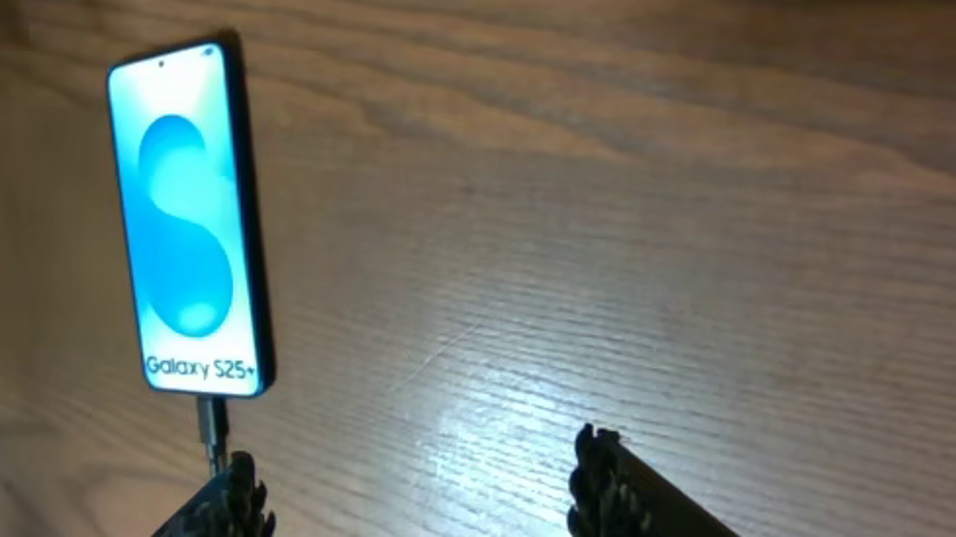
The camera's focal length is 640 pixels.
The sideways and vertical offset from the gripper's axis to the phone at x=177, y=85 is 99 millimeters to the left and 31 millimeters up.
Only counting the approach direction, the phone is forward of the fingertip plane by 215 millimeters.
